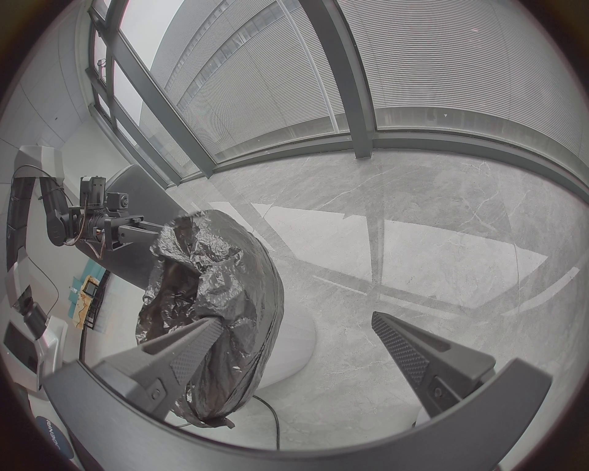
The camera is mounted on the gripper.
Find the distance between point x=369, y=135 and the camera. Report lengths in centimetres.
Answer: 51.6 centimetres.
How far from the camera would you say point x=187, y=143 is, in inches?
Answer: 46.4 inches.
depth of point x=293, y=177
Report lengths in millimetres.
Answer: 698 millimetres.
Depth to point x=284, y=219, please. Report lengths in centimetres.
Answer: 54.9 centimetres.
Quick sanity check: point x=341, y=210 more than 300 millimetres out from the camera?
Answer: Yes.
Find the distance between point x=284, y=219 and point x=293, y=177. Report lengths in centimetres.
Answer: 25.7 centimetres.
